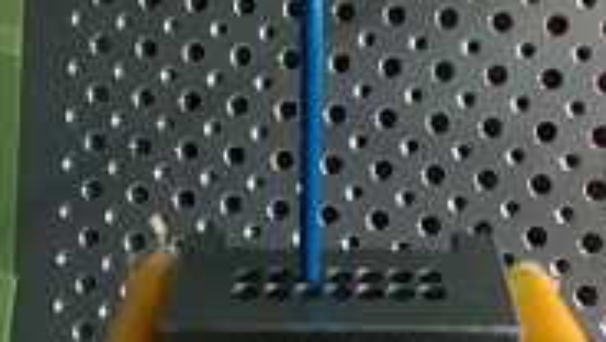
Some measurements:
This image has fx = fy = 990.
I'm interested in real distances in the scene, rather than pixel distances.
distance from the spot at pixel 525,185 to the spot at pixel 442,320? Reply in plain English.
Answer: The vector from the spot at pixel 525,185 to the spot at pixel 442,320 has a length of 27.4 centimeters.
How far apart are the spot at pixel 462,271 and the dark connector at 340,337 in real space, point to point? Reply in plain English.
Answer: As the crow flies, the spot at pixel 462,271 to the dark connector at 340,337 is 1.8 centimeters.
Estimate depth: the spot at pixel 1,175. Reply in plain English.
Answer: Looking through the camera, the spot at pixel 1,175 is about 42.1 centimeters away.
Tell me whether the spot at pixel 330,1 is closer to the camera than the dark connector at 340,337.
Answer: no
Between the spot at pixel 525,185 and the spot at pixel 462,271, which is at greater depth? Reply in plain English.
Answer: Between the spot at pixel 525,185 and the spot at pixel 462,271, the more distant from the lens is the spot at pixel 525,185.
